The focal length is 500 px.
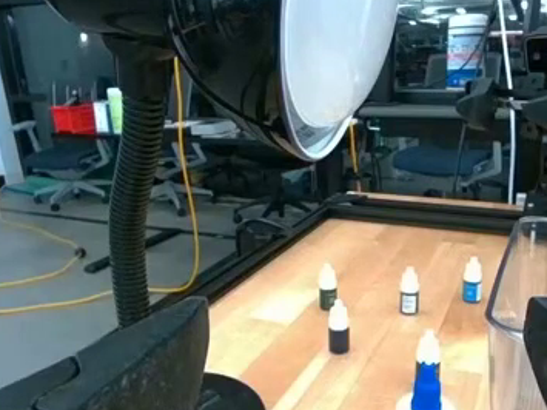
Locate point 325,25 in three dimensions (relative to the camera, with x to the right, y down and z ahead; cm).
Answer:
(2.0, -6.6, 18.7)

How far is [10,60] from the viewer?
3675mm

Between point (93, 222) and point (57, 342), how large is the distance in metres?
1.263

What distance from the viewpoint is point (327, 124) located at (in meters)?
0.208

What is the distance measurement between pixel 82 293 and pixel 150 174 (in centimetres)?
173.3

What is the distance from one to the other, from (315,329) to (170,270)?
1.609 m

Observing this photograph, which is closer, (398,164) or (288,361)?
(288,361)

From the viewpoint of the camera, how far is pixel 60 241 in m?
2.463

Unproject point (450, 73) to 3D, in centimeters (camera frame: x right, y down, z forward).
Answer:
(38.4, -28.5, 105.8)

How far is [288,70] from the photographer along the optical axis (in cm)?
17.8

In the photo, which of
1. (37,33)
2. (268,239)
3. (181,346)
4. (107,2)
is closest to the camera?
(181,346)

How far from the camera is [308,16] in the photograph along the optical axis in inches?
7.03

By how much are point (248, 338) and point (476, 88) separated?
0.382m

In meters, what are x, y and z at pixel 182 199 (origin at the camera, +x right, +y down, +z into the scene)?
(-0.499, -0.026, 2.874)

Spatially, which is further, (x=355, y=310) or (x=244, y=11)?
(x=355, y=310)

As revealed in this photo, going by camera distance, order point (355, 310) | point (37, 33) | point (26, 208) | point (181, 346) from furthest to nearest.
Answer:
point (37, 33) → point (26, 208) → point (355, 310) → point (181, 346)

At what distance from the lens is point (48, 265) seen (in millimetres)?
2156

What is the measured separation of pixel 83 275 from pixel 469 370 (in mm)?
1882

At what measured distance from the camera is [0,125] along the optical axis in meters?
3.681

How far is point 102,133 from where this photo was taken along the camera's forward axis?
270.7cm

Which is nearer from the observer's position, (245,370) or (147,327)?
(147,327)

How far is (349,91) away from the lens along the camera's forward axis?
0.691 ft

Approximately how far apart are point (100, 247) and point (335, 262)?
1.897m
